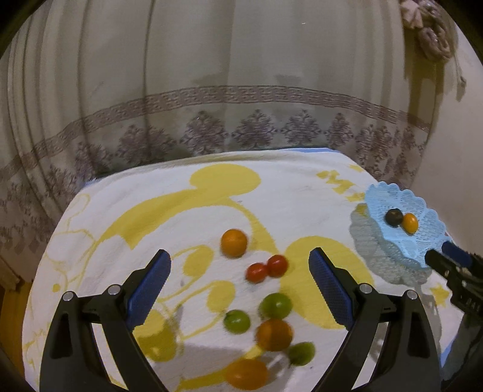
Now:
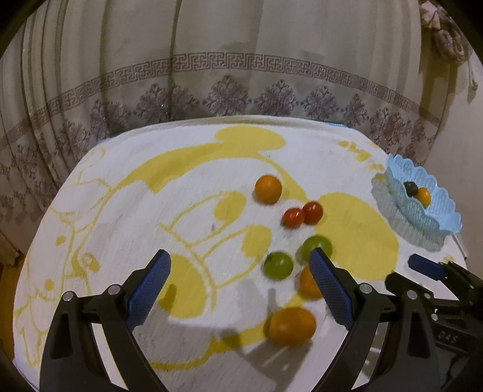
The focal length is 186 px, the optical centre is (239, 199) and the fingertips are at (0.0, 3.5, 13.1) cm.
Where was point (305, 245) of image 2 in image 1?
[267, 300]
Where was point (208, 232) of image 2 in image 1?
[178, 287]
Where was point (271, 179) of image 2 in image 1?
[235, 234]
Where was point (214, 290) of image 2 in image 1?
[182, 340]
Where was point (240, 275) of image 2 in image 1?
[204, 328]
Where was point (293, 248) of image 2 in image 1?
[255, 302]
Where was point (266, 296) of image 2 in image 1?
[227, 346]
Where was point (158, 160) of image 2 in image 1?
[135, 211]
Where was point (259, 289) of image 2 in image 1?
[221, 340]
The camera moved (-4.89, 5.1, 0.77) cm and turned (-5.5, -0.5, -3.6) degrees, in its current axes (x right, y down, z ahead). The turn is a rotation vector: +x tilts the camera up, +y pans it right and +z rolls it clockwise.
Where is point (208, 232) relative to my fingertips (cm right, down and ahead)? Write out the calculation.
In image 1: (178, 287)
Lens distortion: too large to triangulate
Estimated depth ≈ 22.0 cm
Right of the camera = (x - centre x) · depth / focal length = (208 - 239) · 22.0 / 186 = -3.7 cm
Down from the camera = (y - centre y) · depth / focal length = (232 - 199) · 22.0 / 186 = 3.9 cm
From the fingertips = (right, down, depth) - fingertips = (-3.7, 3.9, 22.0) - (0.0, 3.5, 13.1) = (-3.7, 0.4, 8.9) cm
Between the fingers? no
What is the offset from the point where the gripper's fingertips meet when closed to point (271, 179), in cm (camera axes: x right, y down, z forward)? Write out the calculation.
In image 1: (235, 234)
Lens distortion: small
Without the rotation = (235, 234) rotated by (5.5, 0.5, 3.6) degrees = (235, 216)
Disparity in y = 216 - 179 = 37 px
Pixels from centre = 216 - 199 = 17 px
Depth = (focal length · move down - pixels from centre · move ahead) / disparity = (186 · 5.1 - 17 · 0.77) / 37 = (948.6 - 13.09) / 37 = 935.51 / 37 = 25.3 cm
Right of the camera = (x - centre x) · depth / focal length = (271 - 239) · 25.3 / 186 = 4.4 cm
Down from the camera = (y - centre y) · depth / focal length = (179 - 199) · 25.3 / 186 = -2.7 cm
From the fingertips = (right, down, depth) - fingertips = (4.4, -2.7, 25.3) - (0.0, 3.5, 13.1) = (4.4, -6.2, 12.2) cm
Between the fingers? no
